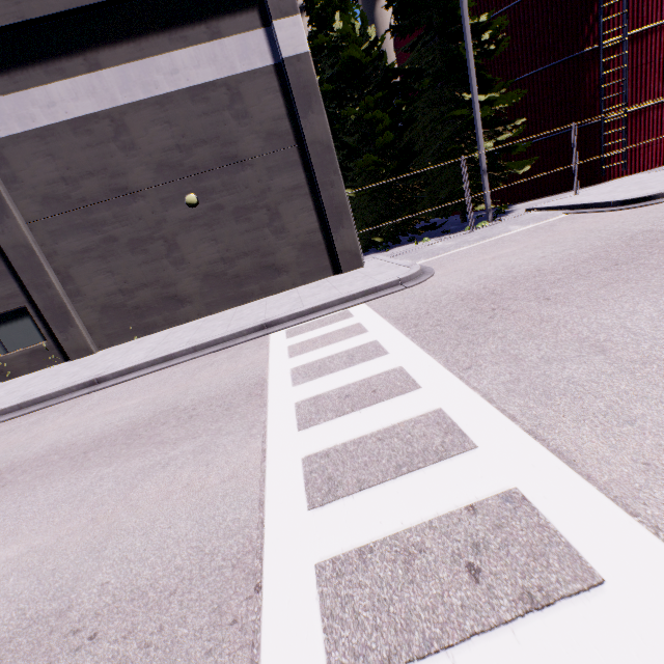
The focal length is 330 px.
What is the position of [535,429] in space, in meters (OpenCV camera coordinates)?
(2.14, 1.02, 3.49)

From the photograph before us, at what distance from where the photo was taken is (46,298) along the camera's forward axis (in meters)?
11.9

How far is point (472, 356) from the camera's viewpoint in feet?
17.1

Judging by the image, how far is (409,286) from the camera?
32.1 ft

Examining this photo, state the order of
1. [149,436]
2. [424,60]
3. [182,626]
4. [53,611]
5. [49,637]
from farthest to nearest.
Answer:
[424,60]
[149,436]
[53,611]
[49,637]
[182,626]

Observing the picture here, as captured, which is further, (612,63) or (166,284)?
(612,63)

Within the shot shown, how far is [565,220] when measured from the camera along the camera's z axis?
12.2m

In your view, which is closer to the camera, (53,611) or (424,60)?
(53,611)

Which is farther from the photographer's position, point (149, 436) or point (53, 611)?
point (149, 436)

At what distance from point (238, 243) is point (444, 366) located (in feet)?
33.0

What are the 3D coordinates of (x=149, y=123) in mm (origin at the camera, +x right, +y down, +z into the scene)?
(-6123, -6995, 11164)

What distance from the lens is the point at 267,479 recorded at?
393cm

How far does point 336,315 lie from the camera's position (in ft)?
30.4

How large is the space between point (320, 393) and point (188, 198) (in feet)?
32.5

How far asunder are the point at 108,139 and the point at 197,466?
11943 mm

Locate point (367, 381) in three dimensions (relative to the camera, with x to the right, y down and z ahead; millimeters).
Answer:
(583, 803, 5410)

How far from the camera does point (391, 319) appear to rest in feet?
25.5

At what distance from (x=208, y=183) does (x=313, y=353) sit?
856 centimetres

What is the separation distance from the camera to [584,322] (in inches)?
205

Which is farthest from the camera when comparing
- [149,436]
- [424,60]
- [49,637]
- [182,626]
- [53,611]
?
[424,60]

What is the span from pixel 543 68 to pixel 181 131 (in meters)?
17.5

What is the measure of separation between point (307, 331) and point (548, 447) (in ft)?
20.5

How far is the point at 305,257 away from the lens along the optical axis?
43.6 ft
